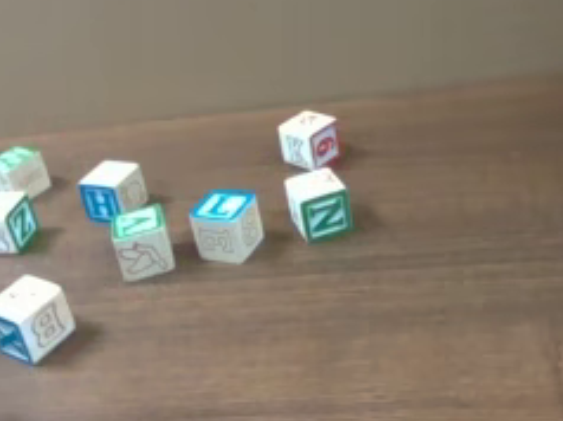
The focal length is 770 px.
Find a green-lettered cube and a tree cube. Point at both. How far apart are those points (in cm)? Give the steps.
Green-lettered cube: pixel (3, 216), depth ≈ 48.1 cm
Tree cube: pixel (138, 228), depth ≈ 44.3 cm
Difference across the image ≈ 9.4 cm
Depth difference = 48.1 - 44.3 = 3.8 cm
Total distance = √(difference across the image² + depth difference²) = √(9.4² + 3.8²) = 10.1 cm
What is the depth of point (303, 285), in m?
0.420
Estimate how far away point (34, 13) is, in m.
0.621
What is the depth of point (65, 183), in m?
0.573
